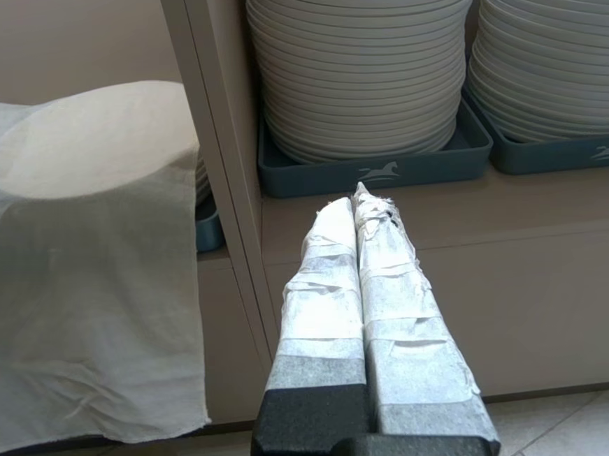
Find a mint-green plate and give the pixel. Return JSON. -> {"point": null}
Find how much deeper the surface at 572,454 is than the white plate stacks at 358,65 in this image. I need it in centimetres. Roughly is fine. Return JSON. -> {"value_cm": 22}
